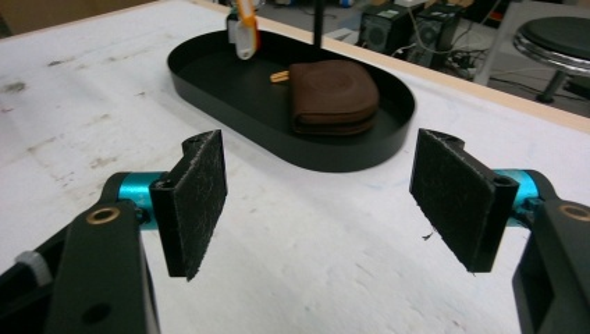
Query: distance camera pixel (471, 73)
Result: Approx. 166.2 centimeters
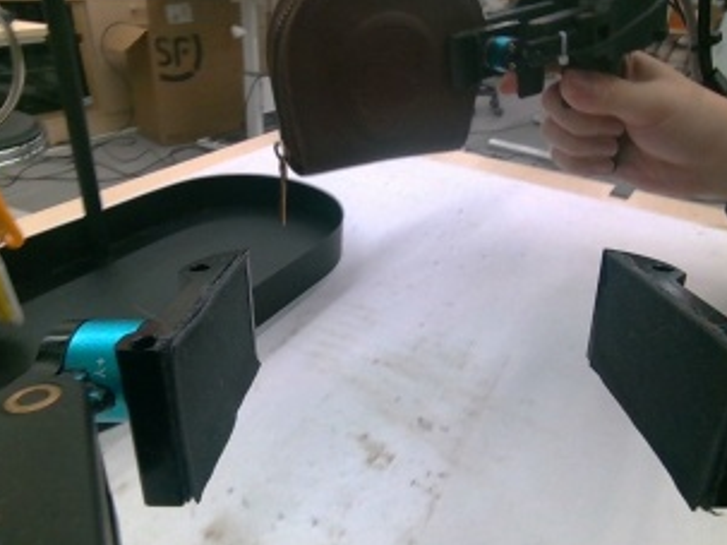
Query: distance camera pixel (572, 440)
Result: Approx. 25.2 centimeters
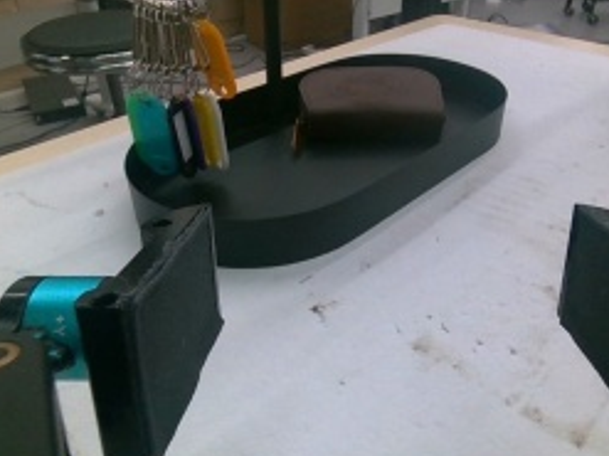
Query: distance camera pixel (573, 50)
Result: Approx. 56.8 centimeters
